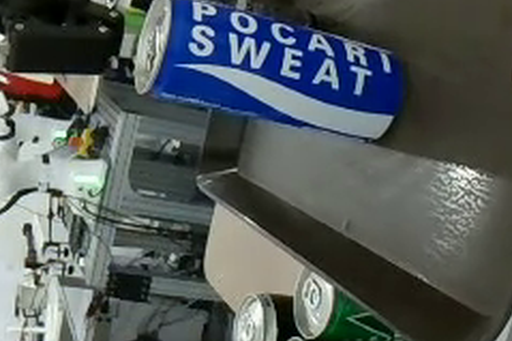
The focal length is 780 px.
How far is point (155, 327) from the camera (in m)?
3.652
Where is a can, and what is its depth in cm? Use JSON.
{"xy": [245, 63], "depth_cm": 37.7}
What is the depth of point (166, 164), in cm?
295.0
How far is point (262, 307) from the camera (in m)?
0.542
